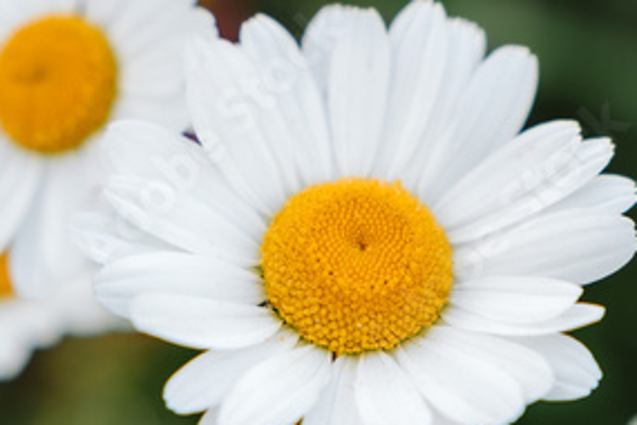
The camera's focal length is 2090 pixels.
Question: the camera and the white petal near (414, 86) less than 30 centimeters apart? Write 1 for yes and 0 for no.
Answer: 1

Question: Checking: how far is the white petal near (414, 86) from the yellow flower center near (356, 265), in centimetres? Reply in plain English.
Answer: Somewhere around 1.8 centimeters.

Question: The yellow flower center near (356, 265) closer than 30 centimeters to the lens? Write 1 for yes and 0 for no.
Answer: 1

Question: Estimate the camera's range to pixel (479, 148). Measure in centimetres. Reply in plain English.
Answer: It's about 17.7 centimeters away.

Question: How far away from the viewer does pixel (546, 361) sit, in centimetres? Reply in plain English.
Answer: 16.5 centimeters, roughly.

